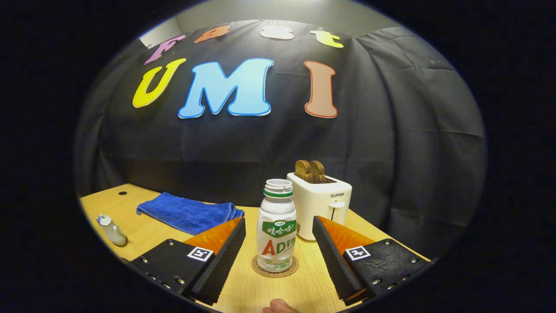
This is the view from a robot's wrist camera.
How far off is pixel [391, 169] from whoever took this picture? ~46.5 cm
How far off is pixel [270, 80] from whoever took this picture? ~42.9 cm
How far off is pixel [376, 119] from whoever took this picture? ~48.0 cm
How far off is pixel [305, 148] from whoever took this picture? ~48.0 cm
